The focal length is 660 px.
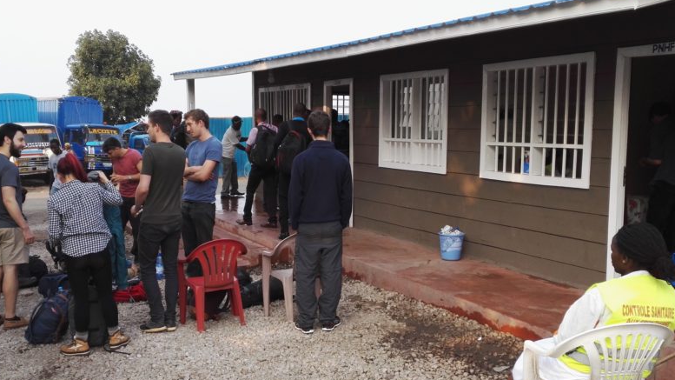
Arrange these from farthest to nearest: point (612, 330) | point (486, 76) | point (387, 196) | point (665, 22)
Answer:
point (387, 196) → point (486, 76) → point (665, 22) → point (612, 330)

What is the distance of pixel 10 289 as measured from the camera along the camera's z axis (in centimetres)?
549

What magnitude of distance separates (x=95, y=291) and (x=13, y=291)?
1030 mm

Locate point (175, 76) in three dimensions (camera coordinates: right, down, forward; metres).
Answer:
(-3.09, -2.15, 12.52)

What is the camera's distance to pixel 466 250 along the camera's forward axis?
287 inches

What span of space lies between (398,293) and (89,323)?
2.91 m

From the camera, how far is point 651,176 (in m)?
6.23

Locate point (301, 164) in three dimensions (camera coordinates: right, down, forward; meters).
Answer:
(-0.30, -0.20, 5.30)

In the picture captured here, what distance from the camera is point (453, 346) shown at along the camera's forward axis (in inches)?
197

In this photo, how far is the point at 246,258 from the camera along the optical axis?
26.2 ft

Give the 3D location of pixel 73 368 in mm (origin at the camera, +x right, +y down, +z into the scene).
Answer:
(-1926, 1299, 4697)

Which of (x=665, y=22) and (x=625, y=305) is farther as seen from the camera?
(x=665, y=22)

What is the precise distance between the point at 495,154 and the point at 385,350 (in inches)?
114

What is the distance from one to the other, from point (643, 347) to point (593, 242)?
3023mm

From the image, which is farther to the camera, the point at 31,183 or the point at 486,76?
the point at 31,183

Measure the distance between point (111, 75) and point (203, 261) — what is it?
27.7 metres

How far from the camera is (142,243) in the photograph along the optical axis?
5.26m

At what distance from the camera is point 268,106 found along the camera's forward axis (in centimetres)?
1194

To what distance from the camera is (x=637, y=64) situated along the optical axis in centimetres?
605

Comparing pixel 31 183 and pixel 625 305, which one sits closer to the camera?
pixel 625 305

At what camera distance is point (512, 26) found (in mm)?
5246

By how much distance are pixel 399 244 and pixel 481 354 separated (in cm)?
336

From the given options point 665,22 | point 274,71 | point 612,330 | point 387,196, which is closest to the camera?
point 612,330
